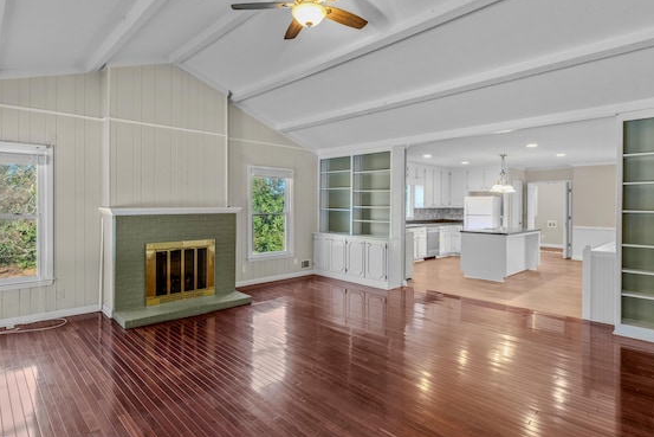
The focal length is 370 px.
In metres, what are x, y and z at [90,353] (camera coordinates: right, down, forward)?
(-2.27, 1.29, 3.44)

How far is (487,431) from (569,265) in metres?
7.72

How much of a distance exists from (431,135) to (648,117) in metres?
2.46

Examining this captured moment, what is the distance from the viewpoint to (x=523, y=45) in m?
3.54

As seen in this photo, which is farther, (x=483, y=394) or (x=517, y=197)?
(x=517, y=197)

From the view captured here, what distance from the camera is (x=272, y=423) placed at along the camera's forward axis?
242 cm

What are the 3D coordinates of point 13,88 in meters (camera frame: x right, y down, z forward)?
(-3.55, -1.47, 3.96)

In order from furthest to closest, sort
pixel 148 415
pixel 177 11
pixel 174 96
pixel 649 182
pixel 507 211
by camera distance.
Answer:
1. pixel 507 211
2. pixel 174 96
3. pixel 649 182
4. pixel 177 11
5. pixel 148 415

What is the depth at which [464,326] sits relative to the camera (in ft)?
14.4

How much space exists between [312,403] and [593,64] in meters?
3.94

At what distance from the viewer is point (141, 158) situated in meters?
4.77

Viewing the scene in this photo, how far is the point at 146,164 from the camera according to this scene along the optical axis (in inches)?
189

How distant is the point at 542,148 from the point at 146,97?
22.7 ft

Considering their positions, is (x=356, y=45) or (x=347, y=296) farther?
(x=347, y=296)

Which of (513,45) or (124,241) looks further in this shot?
(124,241)

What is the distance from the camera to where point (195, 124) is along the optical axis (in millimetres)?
5305

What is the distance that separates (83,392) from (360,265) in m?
4.60

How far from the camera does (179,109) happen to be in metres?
5.11

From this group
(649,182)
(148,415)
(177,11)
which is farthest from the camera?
(649,182)

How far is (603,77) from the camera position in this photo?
371 centimetres

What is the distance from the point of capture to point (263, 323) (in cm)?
437

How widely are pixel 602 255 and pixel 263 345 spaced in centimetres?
412

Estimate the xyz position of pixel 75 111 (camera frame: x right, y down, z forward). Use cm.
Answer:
(-315, -133, 442)
